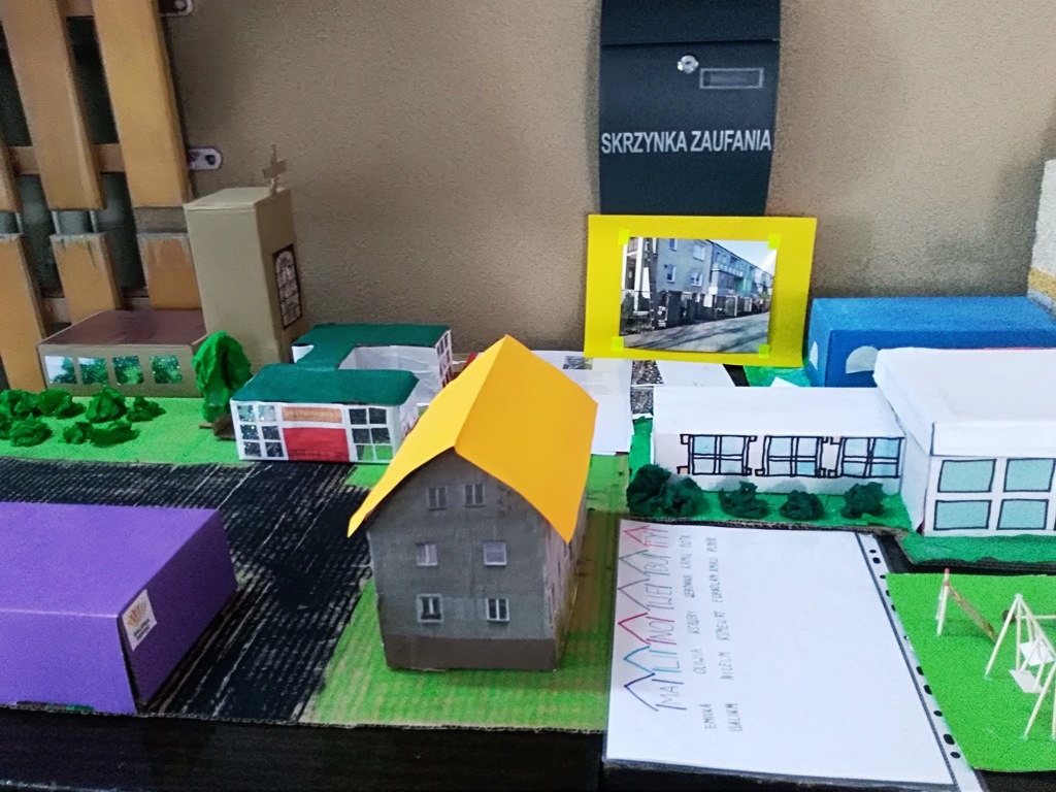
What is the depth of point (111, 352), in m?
1.203
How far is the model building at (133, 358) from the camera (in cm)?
124.3
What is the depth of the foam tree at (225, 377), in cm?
103.1
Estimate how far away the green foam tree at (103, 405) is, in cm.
107.2
